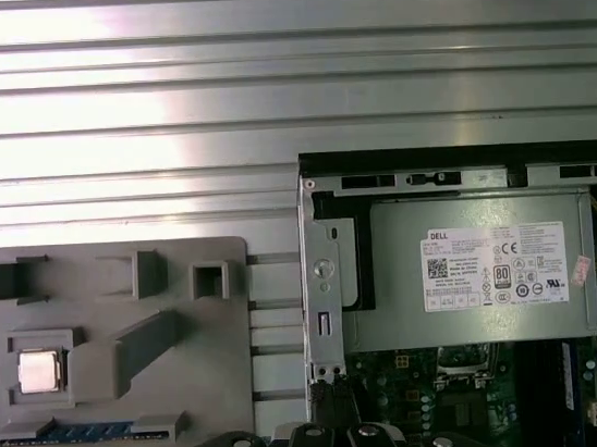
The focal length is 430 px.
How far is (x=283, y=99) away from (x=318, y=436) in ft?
1.07

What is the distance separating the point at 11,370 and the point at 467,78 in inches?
18.73

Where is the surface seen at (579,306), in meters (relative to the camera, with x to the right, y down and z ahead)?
(0.148, 0.044, 0.221)

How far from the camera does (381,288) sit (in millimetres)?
221

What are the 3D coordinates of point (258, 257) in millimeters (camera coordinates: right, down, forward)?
(-35, 30, 381)

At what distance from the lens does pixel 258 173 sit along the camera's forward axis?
38.4 centimetres

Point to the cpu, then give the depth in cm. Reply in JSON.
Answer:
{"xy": [40, 372], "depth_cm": 35.3}

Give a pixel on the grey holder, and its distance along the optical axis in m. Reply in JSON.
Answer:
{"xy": [123, 294], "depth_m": 0.356}

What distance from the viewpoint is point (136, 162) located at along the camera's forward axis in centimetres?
38.4

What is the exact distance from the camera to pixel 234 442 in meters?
0.10

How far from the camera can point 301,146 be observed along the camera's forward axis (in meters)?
0.39

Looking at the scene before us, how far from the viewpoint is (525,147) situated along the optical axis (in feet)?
0.70

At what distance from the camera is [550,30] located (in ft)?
1.29

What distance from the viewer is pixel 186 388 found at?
0.37m

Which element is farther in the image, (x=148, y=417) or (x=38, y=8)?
(x=38, y=8)

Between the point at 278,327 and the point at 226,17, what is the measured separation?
0.926 ft

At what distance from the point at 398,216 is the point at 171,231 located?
0.747ft

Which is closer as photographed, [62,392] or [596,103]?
[62,392]
